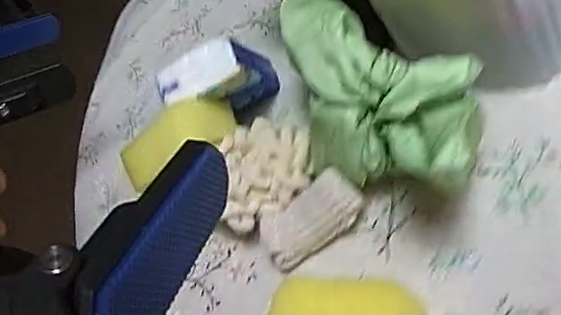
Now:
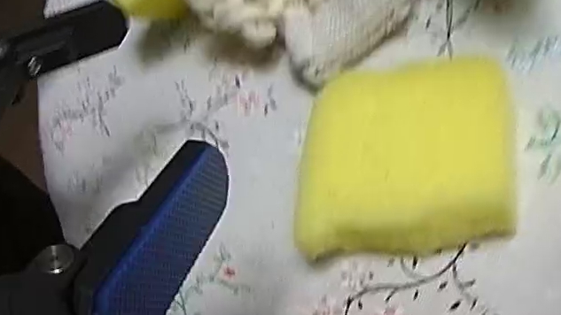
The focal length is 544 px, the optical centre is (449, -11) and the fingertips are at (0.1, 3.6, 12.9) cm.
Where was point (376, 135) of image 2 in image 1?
out of view
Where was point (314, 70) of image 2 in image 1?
[282, 258]
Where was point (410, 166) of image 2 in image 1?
out of view
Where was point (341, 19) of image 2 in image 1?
[301, 224]
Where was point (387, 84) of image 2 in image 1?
[324, 290]
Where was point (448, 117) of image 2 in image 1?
out of view
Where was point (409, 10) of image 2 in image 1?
[357, 216]
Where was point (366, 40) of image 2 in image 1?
[321, 239]
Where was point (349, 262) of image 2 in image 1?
out of view
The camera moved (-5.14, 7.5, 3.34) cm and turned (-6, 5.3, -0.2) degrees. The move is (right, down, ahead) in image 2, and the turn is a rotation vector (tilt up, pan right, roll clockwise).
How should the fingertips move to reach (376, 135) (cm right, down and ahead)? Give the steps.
In image 1: out of view, so can't triangulate
Estimated depth ≈ 15.8 cm
Right of the camera ≈ -2.2 cm
Down from the camera ≈ 4.4 cm
From the fingertips = (right, down, depth) - fingertips = (-2.2, 4.4, 15.8) - (0.1, 3.6, 12.9) = (-2.3, 0.8, 2.9) cm
Would the fingertips close on that exact spot? no
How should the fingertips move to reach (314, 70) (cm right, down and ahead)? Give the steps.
In image 1: (282, 258)
Lens distortion: too large to triangulate
Estimated depth ≈ 20.1 cm
Right of the camera ≈ -5.1 cm
Down from the camera ≈ 3.1 cm
From the fingertips = (right, down, depth) - fingertips = (-5.1, 3.1, 20.1) - (0.1, 3.6, 12.9) = (-5.2, -0.5, 7.2) cm
Would the fingertips close on that exact spot? no
